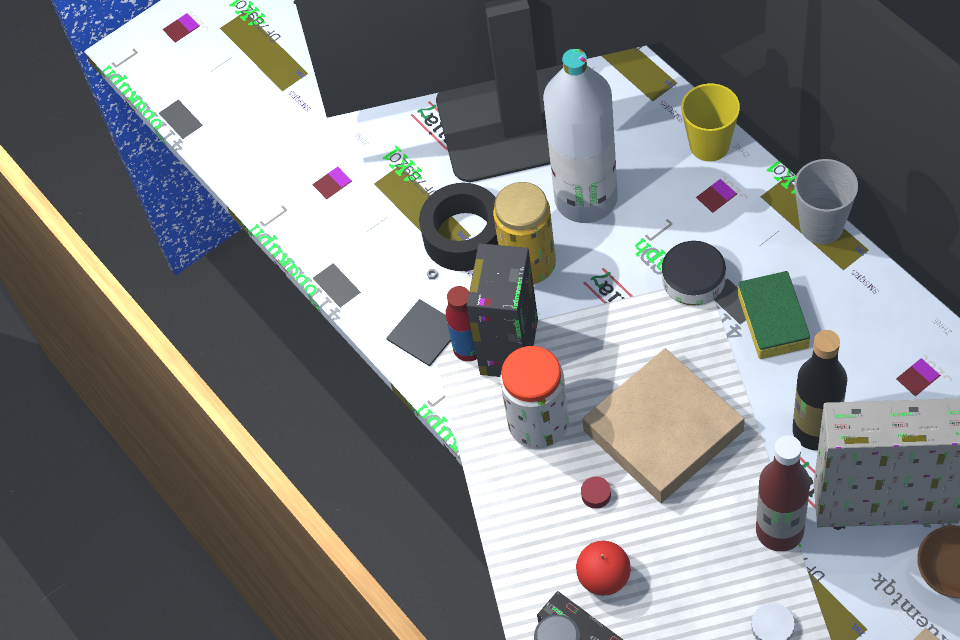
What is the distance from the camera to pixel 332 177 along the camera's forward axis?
8.987 ft

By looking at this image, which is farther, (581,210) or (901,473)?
(581,210)

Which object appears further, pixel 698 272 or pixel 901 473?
pixel 698 272

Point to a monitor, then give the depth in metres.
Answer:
(472,51), 2.595 metres

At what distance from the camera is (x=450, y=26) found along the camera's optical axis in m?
2.542

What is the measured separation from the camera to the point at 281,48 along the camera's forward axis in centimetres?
286.5

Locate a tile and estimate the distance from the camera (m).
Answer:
(422,333), 2.591 m

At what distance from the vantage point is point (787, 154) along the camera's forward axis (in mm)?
2991

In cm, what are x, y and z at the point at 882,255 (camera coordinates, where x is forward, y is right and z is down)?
(259.1, 54.0, -8.6)

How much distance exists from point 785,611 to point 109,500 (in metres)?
1.333

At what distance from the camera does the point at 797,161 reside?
2.978 m

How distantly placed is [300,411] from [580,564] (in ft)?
3.383

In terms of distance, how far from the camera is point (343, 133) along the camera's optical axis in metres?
2.776

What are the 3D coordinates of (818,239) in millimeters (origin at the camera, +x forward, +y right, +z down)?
(2597, 455, -108)

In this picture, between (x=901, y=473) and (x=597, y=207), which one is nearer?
(x=901, y=473)

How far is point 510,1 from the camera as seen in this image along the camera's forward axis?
2510mm

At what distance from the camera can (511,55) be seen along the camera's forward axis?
257.7cm

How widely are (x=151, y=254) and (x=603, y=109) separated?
1.263 meters

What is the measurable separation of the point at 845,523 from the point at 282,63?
42.42 inches
